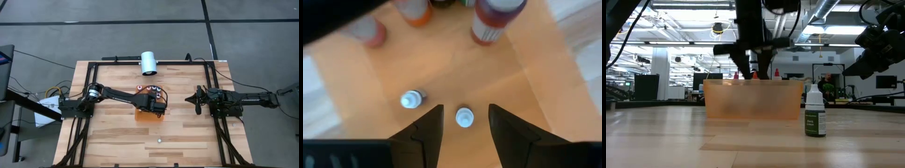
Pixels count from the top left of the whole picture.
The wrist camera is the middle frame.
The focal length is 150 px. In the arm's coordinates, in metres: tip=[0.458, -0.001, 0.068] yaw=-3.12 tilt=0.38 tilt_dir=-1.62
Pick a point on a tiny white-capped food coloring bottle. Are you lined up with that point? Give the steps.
Tiny white-capped food coloring bottle: at (463, 117)
Spot straight below the gripper: (462, 106)
Error right in the picture ≈ 0.001 m
Error up in the picture ≈ -0.010 m
Picture right, in the arm's axes = (cos(yaw), sin(yaw)) = (cos(-3.12), sin(-3.12)) = (-1.000, -0.022)
Picture up, in the arm's axes = (-sin(yaw), cos(yaw)) = (0.022, -1.000)
Move = error right * picture right + error up * picture up = 0.001 * (-1.000, -0.022) + (-0.010) * (0.022, -1.000) = (-0.001, 0.010) m
Target = tip + move = (0.458, -0.001) + (-0.001, 0.010) = (0.457, 0.009) m
Distance to move = sqrt((-0.001)^2 + 0.010^2) = 0.010 m
Lined up (within 0.02 m)? 0.010 < 0.02, so yes
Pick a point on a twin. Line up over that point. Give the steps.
Twin: at (412, 99)
Spot straight below the gripper: (462, 106)
Error right in the picture ≈ -0.048 m
Error up in the picture ≈ 0.008 m
Picture right, in the arm's axes = (cos(yaw), sin(yaw)) = (cos(-3.12), sin(-3.12)) = (-1.000, -0.022)
Picture up, in the arm's axes = (-sin(yaw), cos(yaw)) = (0.022, -1.000)
Move = error right * picture right + error up * picture up = -0.048 * (-1.000, -0.022) + 0.008 * (0.022, -1.000) = (0.048, -0.007) m
Target = tip + move = (0.458, -0.001) + (0.048, -0.007) = (0.506, -0.008) m
Distance to move = sqrt(0.048^2 + (-0.007)^2) = 0.049 m
Already lined up (within 0.02 m)? 0.049 >= 0.02, so no
